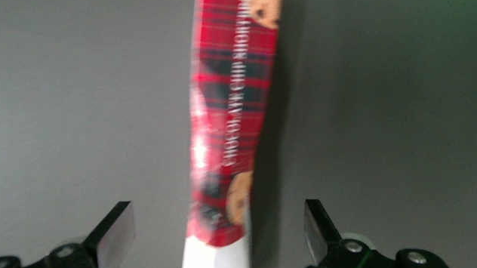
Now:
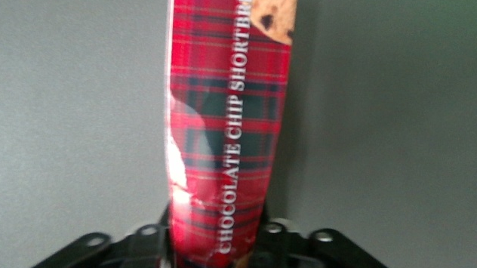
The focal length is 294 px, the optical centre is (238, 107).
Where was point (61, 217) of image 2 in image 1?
[119, 171]
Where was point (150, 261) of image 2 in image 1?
on the gripper
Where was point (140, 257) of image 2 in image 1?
on the gripper
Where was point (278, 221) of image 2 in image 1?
on the gripper
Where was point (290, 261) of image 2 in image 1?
on the gripper
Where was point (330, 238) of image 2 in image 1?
on the gripper
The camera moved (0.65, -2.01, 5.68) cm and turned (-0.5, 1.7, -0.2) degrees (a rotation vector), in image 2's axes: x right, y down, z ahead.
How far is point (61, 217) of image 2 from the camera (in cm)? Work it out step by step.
Same point in image 1: (119, 171)
Lens distortion: small
Without the rotation = (119, 171) rotated by (0.5, -1.7, 0.2) degrees = (109, 169)
Parallax in x = 109 - 61 = 48 px
Pixels from centre = 109 - 238 = -129 px
Depth = (focal length * move right - pixels from centre * move ahead) / parallax = (294 * 0.65 - (-129) * 5.68) / 48 = (191.1 - (-732.72)) / 48 = 923.82 / 48 = 19.2 cm
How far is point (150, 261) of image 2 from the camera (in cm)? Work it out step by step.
Same point in image 1: it moves with the camera, so can't triangulate
Estimated depth: about 9.0 cm
